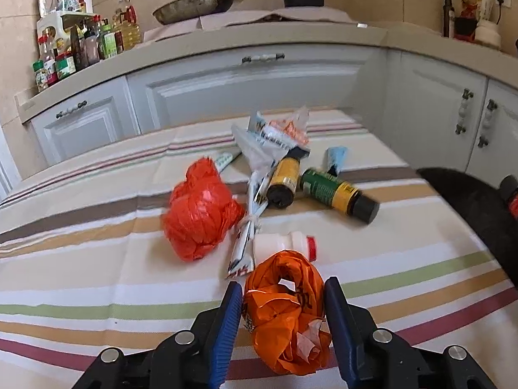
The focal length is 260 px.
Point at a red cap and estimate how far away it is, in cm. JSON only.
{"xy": [310, 238], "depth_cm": 16.7}
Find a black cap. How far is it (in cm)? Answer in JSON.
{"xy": [364, 208], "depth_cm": 19.4}
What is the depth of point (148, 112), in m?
0.636
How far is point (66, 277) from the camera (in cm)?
16.7
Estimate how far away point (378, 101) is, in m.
0.781
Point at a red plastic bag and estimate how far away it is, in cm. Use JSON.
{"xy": [205, 209], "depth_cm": 17.0}
